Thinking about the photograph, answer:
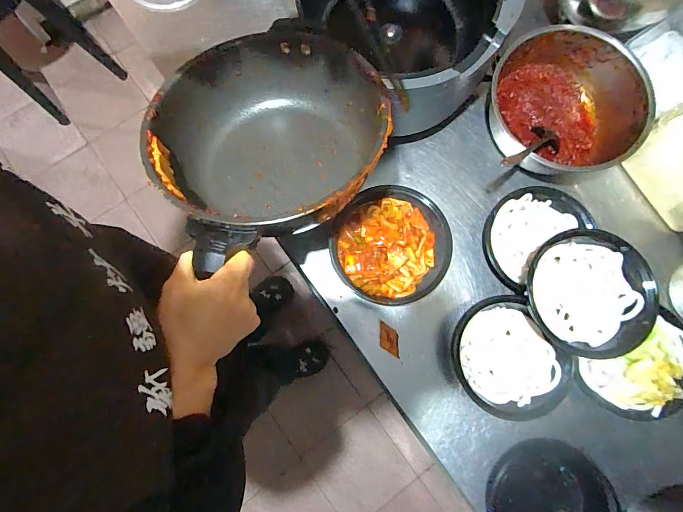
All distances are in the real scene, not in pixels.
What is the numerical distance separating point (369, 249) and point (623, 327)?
0.366m

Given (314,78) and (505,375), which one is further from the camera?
(505,375)

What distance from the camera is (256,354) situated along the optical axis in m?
1.301

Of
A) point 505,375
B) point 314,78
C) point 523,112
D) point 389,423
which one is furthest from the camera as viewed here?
point 389,423

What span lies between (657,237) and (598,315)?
9.82 inches

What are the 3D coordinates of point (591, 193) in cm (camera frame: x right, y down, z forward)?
(44.4, -11.1, 63.5)

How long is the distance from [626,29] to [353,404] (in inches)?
51.75

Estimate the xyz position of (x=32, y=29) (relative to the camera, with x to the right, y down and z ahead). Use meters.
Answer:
(-1.360, -0.995, 1.572)

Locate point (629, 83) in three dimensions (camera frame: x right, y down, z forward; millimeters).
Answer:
(470, -281, 583)

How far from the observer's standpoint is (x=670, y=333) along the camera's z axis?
523 millimetres

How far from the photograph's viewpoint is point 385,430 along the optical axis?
1358 mm

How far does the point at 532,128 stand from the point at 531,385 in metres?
0.426

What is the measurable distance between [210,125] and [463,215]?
1.413 feet

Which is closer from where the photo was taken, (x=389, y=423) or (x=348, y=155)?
(x=348, y=155)

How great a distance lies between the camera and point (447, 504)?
4.221 feet

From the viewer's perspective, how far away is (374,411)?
1372 mm

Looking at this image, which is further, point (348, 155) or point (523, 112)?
point (523, 112)

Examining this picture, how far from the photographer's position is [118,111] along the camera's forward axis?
5.372 ft

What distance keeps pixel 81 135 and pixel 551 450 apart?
75.52 inches

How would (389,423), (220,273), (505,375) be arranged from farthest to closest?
(389,423)
(505,375)
(220,273)

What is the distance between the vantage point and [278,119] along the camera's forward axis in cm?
51.4

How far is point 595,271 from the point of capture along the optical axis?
1.678 feet

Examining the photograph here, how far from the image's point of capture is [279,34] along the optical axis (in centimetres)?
45.8
